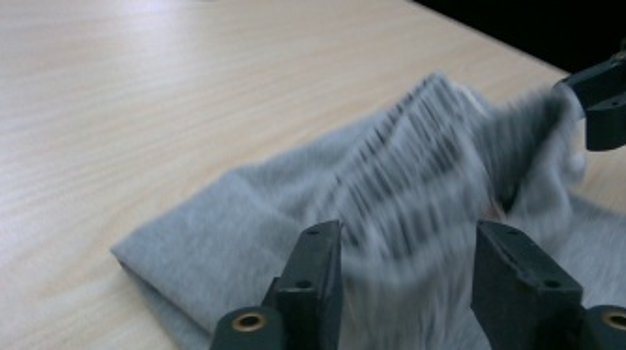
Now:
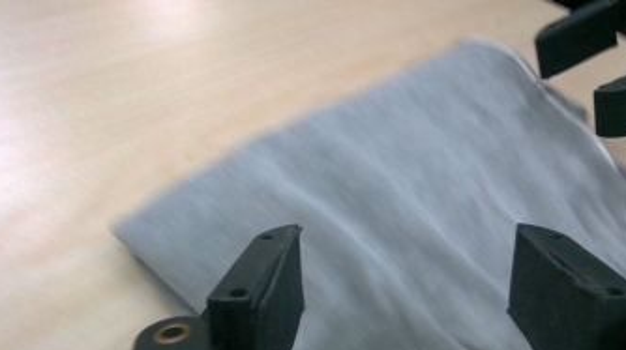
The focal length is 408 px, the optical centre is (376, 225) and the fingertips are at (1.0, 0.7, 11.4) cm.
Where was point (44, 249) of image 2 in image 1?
[49, 282]
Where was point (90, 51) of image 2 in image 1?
[87, 100]
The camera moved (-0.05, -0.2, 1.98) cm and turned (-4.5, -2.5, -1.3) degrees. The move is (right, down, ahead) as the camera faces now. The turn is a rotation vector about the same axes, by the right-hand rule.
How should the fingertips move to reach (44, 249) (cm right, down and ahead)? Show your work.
Match in image 1: (49, 282)
Lens distortion: small
Without the rotation = (49, 282) rotated by (4.5, 2.5, 1.3) degrees = (79, 241)
Disparity in x = 79 - 44 = 35 px
Pixels from centre = 79 - 376 = -297 px
Depth = (focal length * move right - pixels from centre * move ahead) / disparity = (408 * (-0.05) - (-297) * 1.98) / 35 = (-20.4 - (-588.06)) / 35 = 567.66 / 35 = 16.2 cm
Right of the camera ~ -13.4 cm
Down from the camera ~ 1.0 cm
Offset = (right, down, depth) - fingertips = (-13.4, 1.0, 16.2) - (1.0, 0.7, 11.4) = (-14.4, 0.3, 4.8) cm
Between the fingers? no
